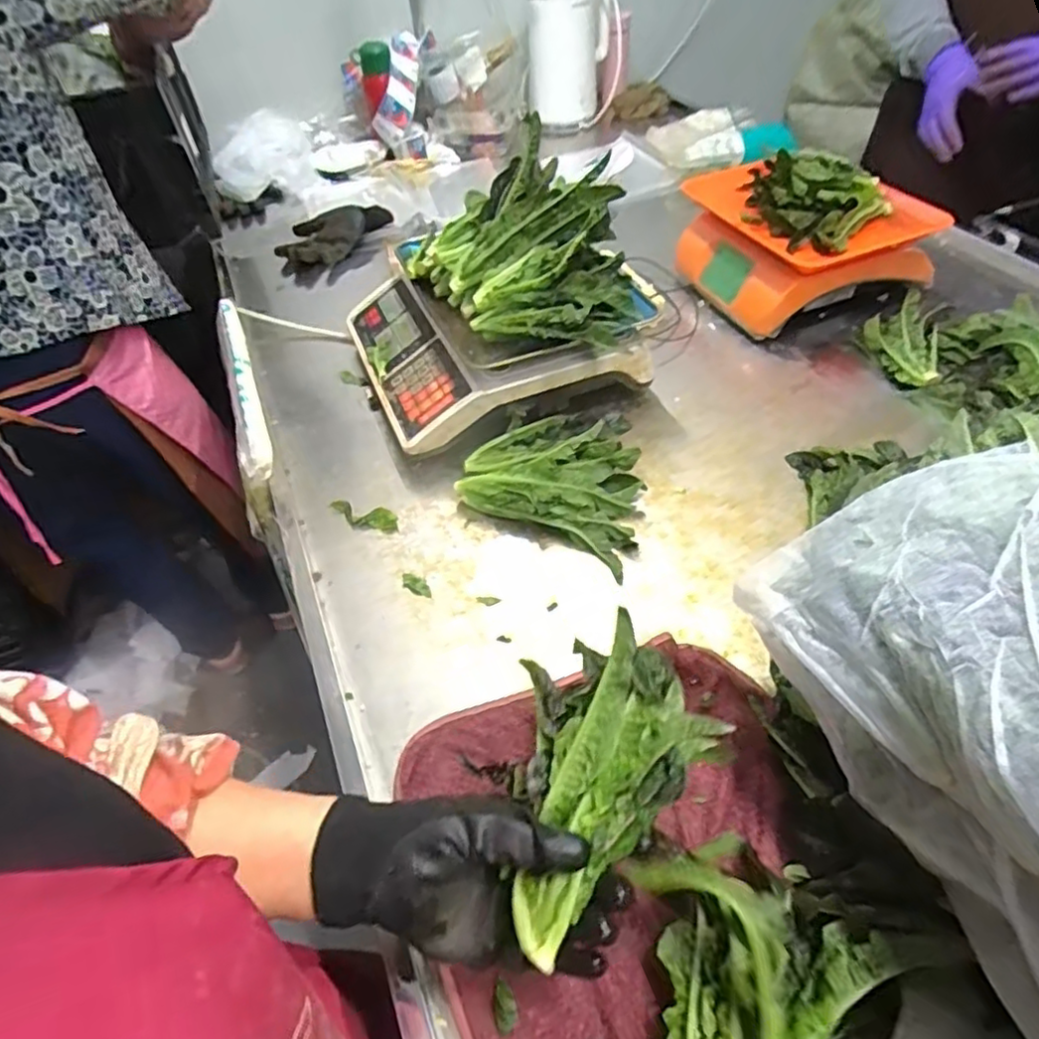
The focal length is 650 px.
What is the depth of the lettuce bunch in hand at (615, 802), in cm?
36.1
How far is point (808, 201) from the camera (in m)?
0.80
